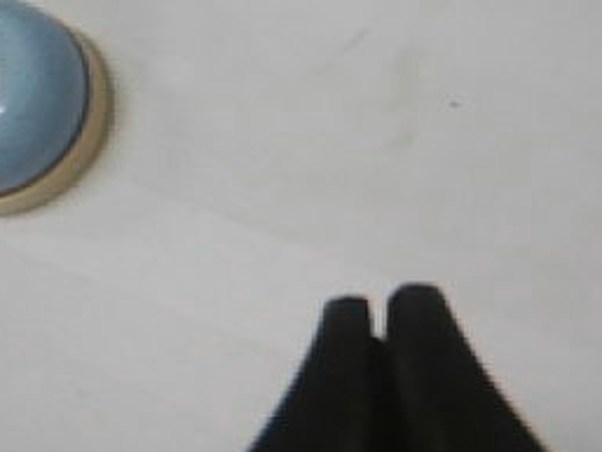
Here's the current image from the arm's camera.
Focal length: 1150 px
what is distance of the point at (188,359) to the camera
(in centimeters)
33.1 centimeters
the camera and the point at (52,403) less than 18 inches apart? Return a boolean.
True
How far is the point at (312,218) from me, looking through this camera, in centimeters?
33.3 centimeters
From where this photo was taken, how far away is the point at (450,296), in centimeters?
32.4 centimeters
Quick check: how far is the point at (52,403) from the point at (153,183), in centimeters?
6.6 centimeters
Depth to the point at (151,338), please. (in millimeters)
333 millimeters
